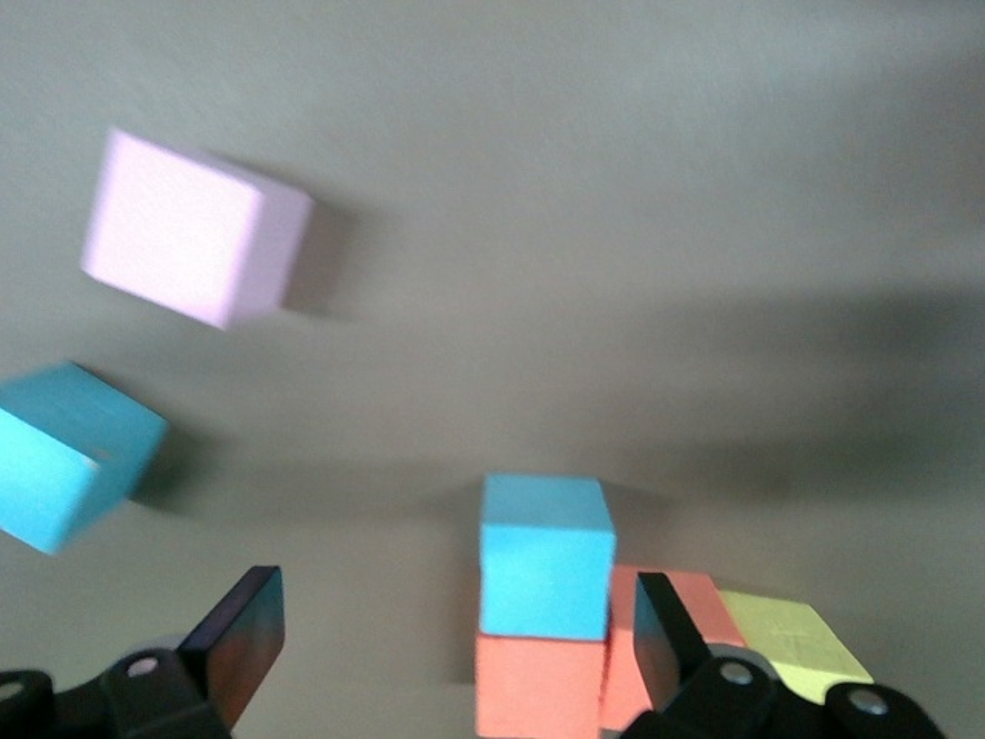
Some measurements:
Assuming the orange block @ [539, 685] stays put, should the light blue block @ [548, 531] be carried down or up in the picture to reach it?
down
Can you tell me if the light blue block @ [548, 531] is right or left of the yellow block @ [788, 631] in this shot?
left
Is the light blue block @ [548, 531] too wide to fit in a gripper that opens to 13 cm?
no
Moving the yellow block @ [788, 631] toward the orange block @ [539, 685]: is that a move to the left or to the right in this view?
left
